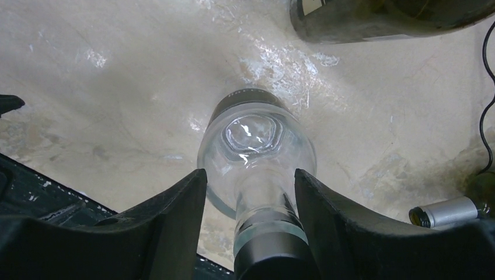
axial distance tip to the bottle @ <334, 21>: 0.092 m
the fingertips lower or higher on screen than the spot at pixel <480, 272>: higher
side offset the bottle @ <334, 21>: 0.057 m right
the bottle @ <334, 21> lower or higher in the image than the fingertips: higher
